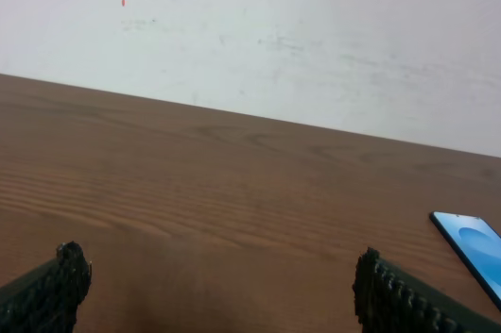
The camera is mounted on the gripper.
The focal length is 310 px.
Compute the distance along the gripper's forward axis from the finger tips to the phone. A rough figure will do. 193 mm along the approach axis.
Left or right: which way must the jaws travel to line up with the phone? Right.
